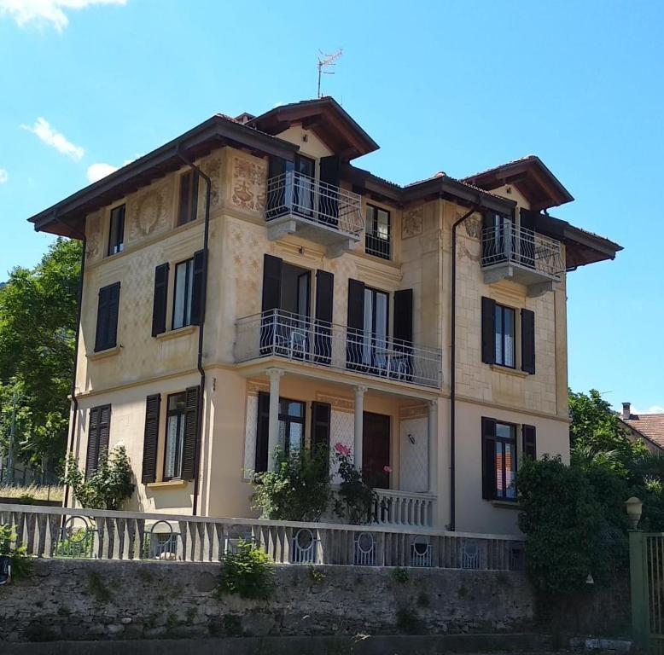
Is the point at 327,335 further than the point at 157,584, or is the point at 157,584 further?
the point at 327,335

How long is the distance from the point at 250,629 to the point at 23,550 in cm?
417

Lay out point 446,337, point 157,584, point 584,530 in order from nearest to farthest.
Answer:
point 157,584
point 584,530
point 446,337

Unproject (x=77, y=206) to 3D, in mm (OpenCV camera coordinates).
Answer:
(-6656, -3155, 26562)

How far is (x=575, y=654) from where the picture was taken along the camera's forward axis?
20.3 meters

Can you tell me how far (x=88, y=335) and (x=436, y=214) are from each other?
9.62 meters

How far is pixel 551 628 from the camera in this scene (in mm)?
21703

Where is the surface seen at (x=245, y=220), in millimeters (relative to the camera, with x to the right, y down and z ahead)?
(-1957, -2420, 22969)

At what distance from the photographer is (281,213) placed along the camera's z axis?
2322 cm

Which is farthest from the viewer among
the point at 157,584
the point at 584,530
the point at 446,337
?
the point at 446,337

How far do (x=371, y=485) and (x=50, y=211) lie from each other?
11737 millimetres

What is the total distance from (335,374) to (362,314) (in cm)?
295

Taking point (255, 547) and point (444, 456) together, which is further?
point (444, 456)

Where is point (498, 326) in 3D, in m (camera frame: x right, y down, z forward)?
(4.49, -0.03, 27.36)

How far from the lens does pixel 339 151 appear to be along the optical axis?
25016mm

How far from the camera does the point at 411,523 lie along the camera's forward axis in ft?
77.5

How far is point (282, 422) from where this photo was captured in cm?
2314

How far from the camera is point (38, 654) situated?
1370 cm

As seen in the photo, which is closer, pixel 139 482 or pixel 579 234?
pixel 139 482

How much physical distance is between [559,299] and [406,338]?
228 inches

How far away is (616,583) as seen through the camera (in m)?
22.8

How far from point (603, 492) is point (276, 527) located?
939 cm

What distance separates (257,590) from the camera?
1652 cm
